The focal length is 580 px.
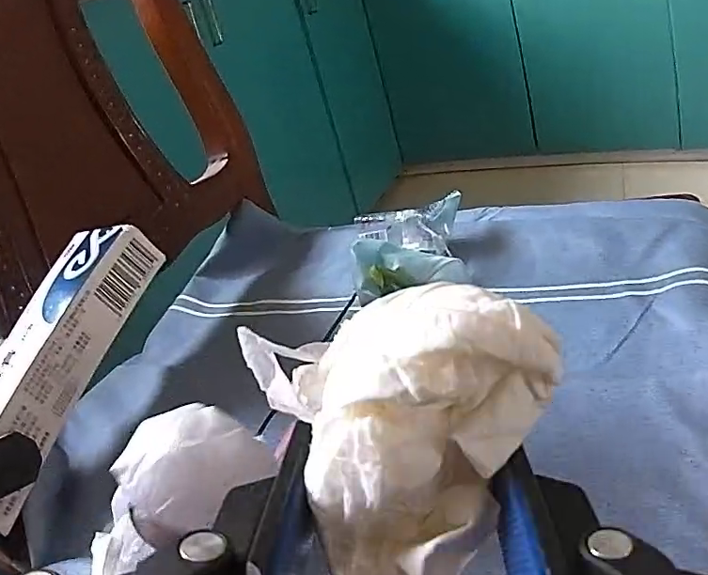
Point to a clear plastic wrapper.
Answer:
(407, 244)

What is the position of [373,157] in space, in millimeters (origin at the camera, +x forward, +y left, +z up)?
(1577, -52, 360)

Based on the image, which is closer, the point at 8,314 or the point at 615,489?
the point at 615,489

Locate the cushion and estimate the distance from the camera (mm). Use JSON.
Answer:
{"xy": [605, 377], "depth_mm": 275}

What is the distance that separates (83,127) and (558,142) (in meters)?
1.420

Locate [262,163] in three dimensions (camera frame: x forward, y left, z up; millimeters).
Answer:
(1134, 185, 248)

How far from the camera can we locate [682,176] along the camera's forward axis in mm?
1353

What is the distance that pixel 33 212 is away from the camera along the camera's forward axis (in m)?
0.342

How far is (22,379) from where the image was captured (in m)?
0.185

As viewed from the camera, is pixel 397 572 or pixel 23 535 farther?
pixel 23 535

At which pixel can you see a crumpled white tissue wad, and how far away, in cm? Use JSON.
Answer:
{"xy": [427, 415], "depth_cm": 10.3}

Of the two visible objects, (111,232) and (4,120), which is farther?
(4,120)

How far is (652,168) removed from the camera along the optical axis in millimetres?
1434

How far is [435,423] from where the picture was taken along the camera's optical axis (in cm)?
10.3

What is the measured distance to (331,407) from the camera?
108 mm

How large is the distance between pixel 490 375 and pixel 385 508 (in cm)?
3.2

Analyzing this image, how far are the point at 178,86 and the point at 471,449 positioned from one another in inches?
19.20

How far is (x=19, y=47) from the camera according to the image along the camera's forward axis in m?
0.339

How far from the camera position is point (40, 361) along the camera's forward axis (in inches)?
7.54

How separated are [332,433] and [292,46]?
4.131 feet
